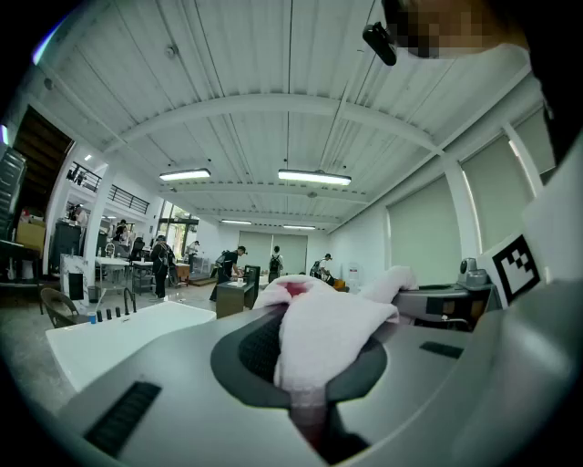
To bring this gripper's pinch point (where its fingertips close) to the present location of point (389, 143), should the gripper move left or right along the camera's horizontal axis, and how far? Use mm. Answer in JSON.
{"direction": "right", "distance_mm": 1343}

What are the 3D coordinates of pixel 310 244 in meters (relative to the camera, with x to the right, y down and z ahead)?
(0.587, 0.348, 5.076)

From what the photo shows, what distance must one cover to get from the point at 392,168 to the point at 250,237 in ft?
15.703

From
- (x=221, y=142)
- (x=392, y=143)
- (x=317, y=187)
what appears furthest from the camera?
(x=317, y=187)

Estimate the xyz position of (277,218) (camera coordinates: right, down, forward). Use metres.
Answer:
(-0.585, -0.591, 4.719)

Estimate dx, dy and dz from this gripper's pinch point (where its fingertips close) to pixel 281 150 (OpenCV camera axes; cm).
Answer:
(-21.7, -139.8, 185.3)

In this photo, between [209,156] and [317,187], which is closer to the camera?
[209,156]

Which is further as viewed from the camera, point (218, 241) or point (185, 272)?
point (218, 241)

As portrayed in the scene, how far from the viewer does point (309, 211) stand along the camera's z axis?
4412 mm

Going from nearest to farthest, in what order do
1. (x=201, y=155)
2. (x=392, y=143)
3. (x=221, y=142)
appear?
1. (x=392, y=143)
2. (x=221, y=142)
3. (x=201, y=155)

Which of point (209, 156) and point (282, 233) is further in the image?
point (282, 233)

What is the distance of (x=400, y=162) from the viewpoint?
1819 millimetres

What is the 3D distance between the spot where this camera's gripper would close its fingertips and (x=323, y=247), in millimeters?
5127

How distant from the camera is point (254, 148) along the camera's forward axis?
6.314 feet

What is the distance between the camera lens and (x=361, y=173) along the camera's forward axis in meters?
2.323

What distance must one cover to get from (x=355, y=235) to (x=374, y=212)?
104.6 cm

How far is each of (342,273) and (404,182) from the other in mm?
3385

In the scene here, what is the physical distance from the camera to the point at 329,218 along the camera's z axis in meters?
4.751

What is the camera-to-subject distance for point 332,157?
2.026m

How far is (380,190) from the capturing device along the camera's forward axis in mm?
2552

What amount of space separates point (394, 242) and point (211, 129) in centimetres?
379.6

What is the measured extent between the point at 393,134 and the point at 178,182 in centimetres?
458.9

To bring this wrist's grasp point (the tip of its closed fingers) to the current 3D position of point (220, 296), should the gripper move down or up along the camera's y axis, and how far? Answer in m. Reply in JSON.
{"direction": "down", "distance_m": 0.932}

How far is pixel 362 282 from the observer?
10.949 ft

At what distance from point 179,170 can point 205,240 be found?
3.314 m

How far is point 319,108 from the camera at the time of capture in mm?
1093

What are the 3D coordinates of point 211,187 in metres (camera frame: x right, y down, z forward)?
(-1.971, -1.151, 2.919)
